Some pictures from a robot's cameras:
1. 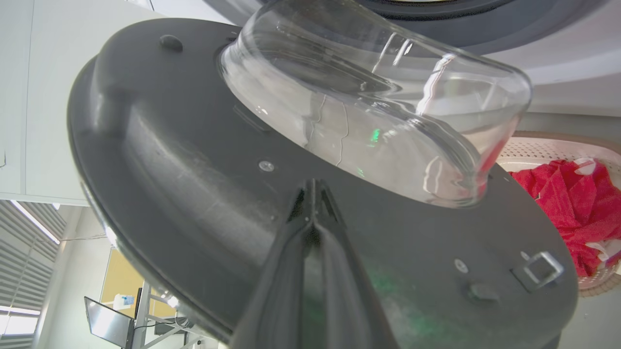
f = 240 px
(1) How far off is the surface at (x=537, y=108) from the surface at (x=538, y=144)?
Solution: Roughly 0.065 meters.
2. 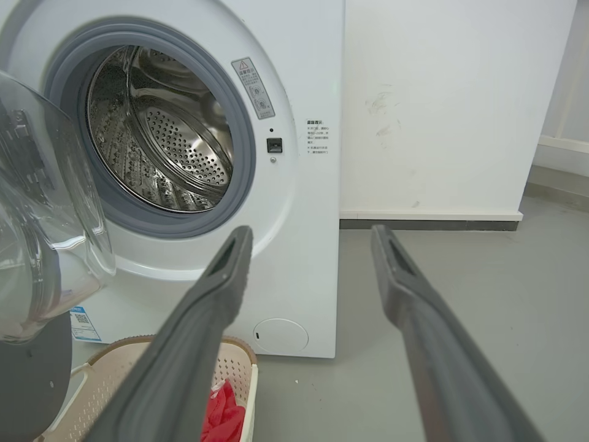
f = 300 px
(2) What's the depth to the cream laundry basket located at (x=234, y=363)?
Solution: 0.573 meters, roughly.
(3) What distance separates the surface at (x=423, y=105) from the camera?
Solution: I'd estimate 0.922 meters.
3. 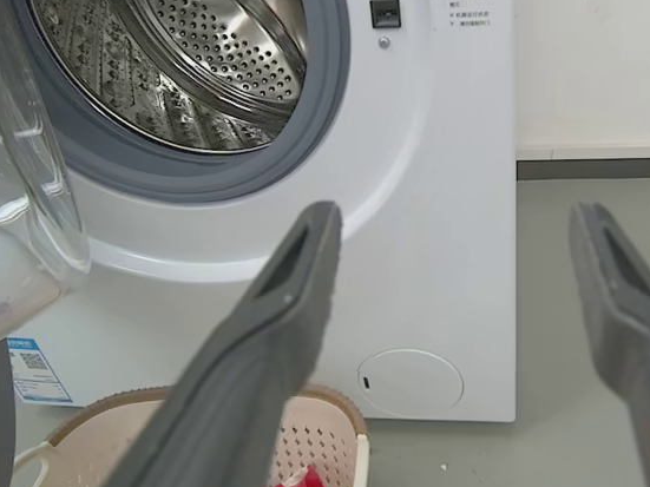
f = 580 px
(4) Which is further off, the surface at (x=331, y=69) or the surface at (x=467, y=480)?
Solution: I think the surface at (x=467, y=480).
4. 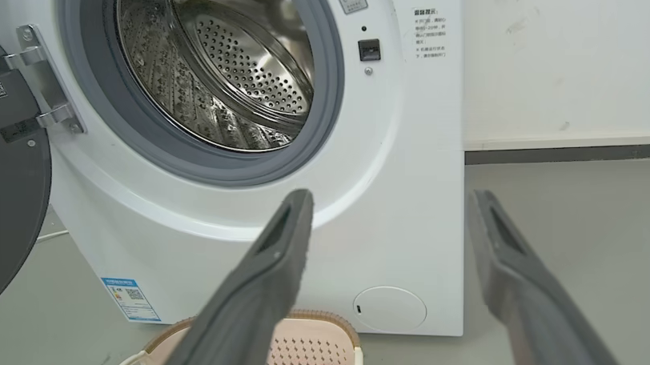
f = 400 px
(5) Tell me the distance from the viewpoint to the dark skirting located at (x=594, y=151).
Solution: I'd say 0.971 meters.
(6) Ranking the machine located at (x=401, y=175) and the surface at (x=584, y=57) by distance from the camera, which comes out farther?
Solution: Farther: the surface at (x=584, y=57)
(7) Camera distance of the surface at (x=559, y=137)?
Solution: Its depth is about 0.977 meters.
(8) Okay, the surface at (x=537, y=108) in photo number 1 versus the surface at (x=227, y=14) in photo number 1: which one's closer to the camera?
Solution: Looks like the surface at (x=227, y=14) in photo number 1.
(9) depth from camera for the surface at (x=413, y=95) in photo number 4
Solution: The surface at (x=413, y=95) in photo number 4 sits about 0.413 meters away.
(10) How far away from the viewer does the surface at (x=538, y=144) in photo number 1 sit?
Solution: 0.419 meters.
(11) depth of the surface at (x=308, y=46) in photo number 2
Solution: The camera is 0.369 meters from the surface at (x=308, y=46) in photo number 2.
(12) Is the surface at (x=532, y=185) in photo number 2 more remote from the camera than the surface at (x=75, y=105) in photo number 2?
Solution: yes
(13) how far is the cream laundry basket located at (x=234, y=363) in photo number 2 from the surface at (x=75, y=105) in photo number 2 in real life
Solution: 0.525 meters
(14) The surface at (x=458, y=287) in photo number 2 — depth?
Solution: 0.854 meters.
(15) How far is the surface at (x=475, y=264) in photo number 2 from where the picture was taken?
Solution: Close to 0.938 meters.
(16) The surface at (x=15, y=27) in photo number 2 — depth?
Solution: Estimated at 0.415 meters.
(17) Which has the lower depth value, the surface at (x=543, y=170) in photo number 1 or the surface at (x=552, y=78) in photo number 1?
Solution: the surface at (x=552, y=78) in photo number 1
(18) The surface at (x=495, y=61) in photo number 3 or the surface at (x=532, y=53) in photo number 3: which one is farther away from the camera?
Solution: The surface at (x=532, y=53) in photo number 3.
